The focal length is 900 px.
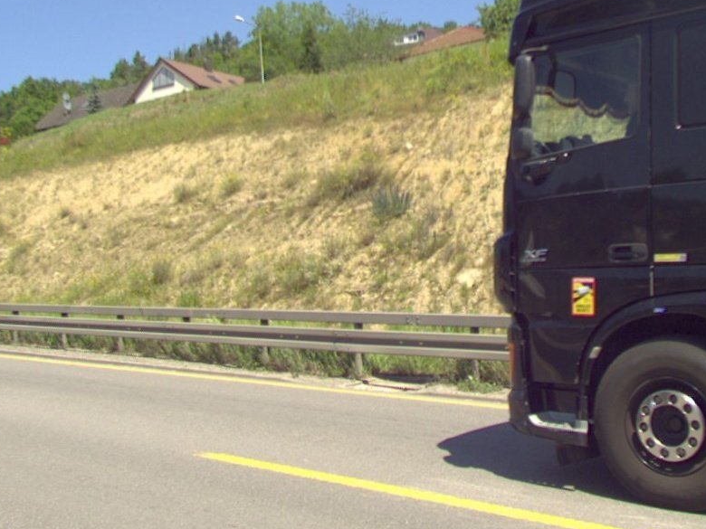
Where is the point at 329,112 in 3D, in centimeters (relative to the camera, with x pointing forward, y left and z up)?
(2975, 75, 487)

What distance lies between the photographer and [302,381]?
12.3m

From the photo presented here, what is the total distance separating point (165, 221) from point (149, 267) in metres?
3.21

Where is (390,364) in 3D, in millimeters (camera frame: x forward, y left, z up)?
(12872, -535, -1394)

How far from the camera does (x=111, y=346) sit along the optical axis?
1682 centimetres

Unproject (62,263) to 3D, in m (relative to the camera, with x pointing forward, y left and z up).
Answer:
(28.82, 9.16, 0.02)

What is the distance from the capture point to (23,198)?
39.0m

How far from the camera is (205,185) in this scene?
29864mm

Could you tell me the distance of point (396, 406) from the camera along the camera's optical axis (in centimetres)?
992

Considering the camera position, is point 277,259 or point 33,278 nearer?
point 277,259

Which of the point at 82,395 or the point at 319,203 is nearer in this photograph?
the point at 82,395

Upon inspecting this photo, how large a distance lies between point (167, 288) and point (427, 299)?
27.7 feet

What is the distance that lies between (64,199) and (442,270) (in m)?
22.6

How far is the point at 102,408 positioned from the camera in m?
10.2

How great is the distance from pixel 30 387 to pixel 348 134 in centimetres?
1682

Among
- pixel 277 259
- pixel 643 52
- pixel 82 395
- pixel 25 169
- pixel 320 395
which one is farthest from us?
pixel 25 169

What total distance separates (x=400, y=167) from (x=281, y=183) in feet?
14.2

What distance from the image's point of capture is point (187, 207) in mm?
28784

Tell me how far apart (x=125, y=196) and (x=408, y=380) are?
2276 centimetres

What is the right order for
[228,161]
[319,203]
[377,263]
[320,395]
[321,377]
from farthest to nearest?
[228,161], [319,203], [377,263], [321,377], [320,395]

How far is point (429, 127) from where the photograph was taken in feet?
82.9

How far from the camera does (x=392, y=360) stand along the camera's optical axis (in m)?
13.1

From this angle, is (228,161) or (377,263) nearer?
(377,263)
